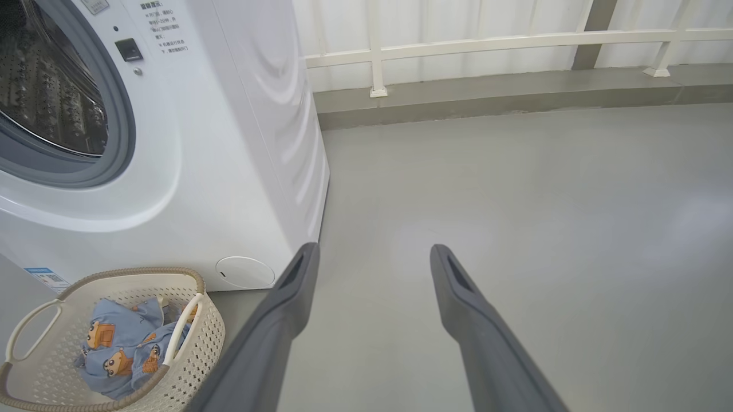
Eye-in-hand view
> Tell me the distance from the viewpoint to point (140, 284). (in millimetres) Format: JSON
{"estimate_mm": 498}
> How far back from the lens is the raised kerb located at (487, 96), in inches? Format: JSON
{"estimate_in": 40.3}
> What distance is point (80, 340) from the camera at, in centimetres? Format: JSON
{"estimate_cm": 46.5}
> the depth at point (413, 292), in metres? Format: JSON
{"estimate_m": 0.531}
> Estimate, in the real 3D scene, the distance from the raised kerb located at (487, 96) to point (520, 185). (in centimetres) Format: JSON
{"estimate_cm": 45.6}
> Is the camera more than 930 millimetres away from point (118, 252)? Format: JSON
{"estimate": false}
